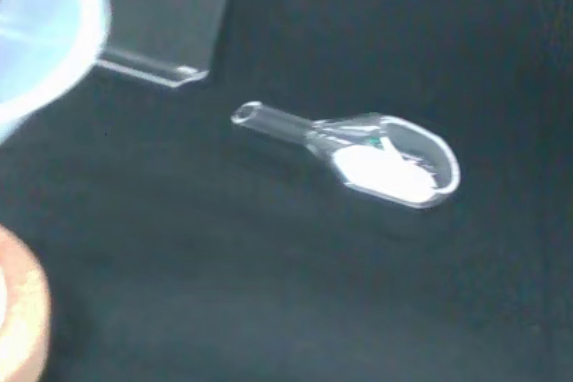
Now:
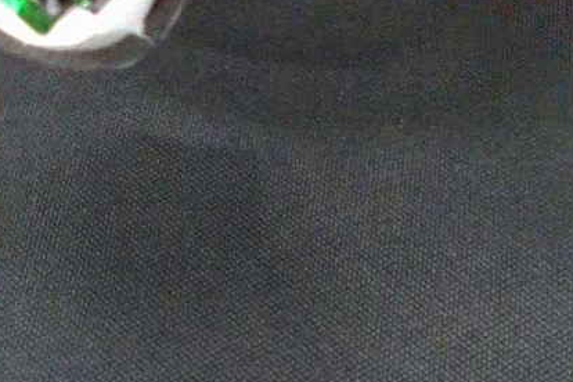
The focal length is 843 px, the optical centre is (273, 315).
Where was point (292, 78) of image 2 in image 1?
[411, 243]
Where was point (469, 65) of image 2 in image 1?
[470, 247]
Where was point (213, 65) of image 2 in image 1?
[383, 235]
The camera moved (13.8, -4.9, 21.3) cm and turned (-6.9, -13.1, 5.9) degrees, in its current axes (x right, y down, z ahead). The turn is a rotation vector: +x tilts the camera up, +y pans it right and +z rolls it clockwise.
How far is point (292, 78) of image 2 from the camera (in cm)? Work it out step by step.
Match in image 1: (411, 243)
Lens distortion: small
With the camera's turn undone = (411, 243) rotated by (6.9, 13.1, -5.9) degrees = (611, 105)
Disparity in x = 611 - 292 = 319 px
Pixels from centre = 611 - 273 = 338 px
Depth = (focal length × move right - pixels from centre × move ahead) / disparity = (843 × 13.8 - 338 × 21.3) / 319 = (11633.4 - 7199.4) / 319 = 4434 / 319 = 13.9 cm
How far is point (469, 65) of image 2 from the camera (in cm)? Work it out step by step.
Match in image 1: (470, 247)
Lens distortion: small
With the camera's turn undone = (470, 247) rotated by (6.9, 13.1, -5.9) degrees = (680, 100)
Disparity in x = 680 - 469 = 211 px
Pixels from centre = 680 - 273 = 407 px
Depth = (focal length × move right - pixels from centre × move ahead) / disparity = (843 × 13.8 - 407 × 21.3) / 211 = (11633.4 - 8669.1) / 211 = 2964.3 / 211 = 14.0 cm
